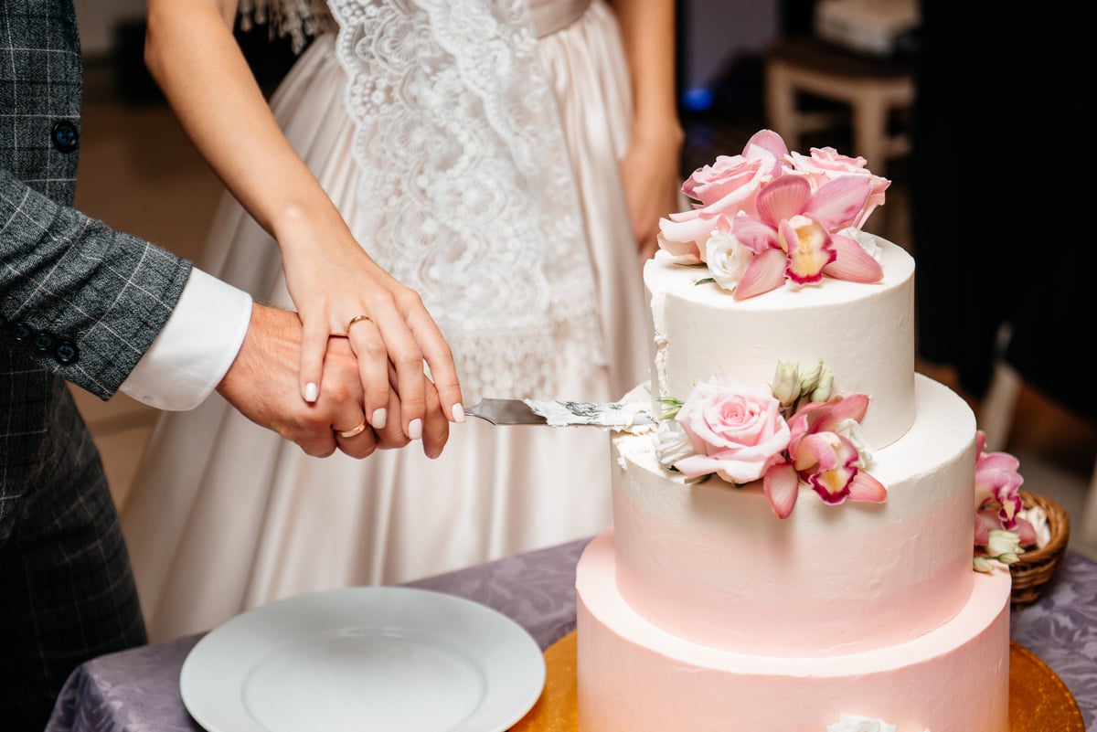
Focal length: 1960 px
In this picture, how far from the camera is the wicker basket at <1041, 557>, in feet?
4.5 ft

real length of the middle cake tier at <804, 552>, in feet?
0.7 ft

How long is the top cake tier at <791, 336> at its longest point, in feet?
0.5 ft

What distance separates the silver cake server at <560, 412> from the camera, in feet?
4.1 ft

